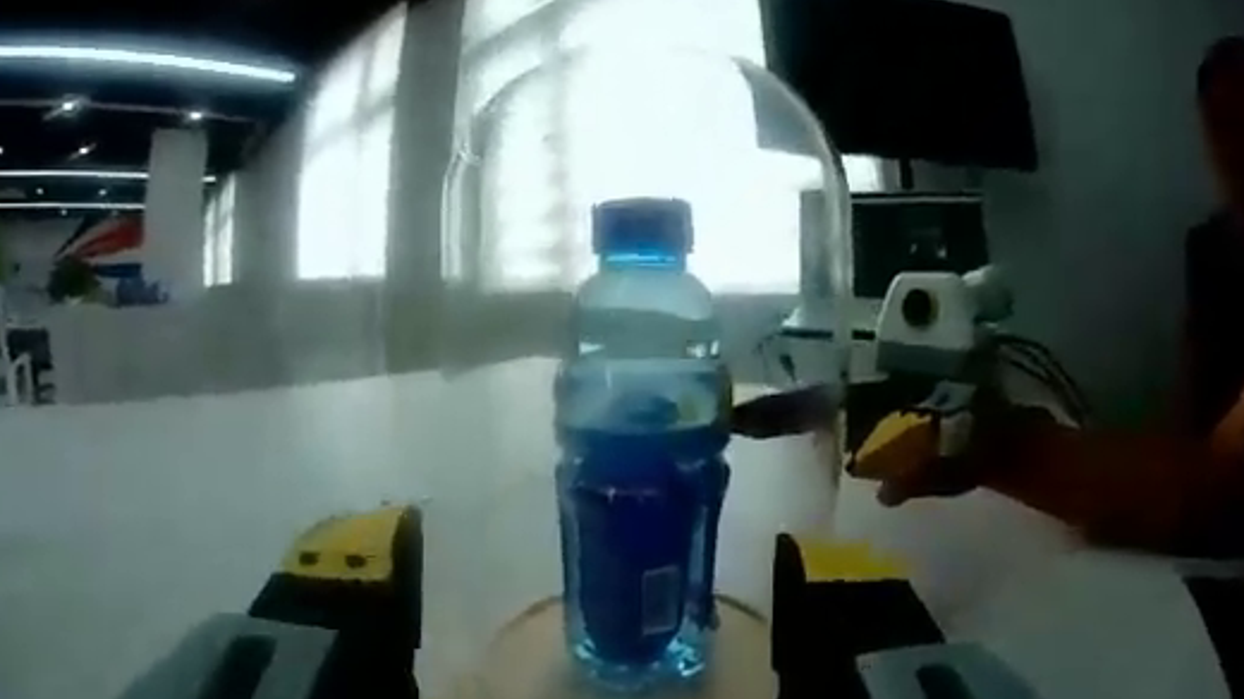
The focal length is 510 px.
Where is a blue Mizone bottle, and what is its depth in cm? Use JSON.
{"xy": [647, 393], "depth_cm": 16.9}
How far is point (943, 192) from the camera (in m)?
0.872
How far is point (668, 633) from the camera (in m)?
0.172
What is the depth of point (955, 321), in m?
0.256
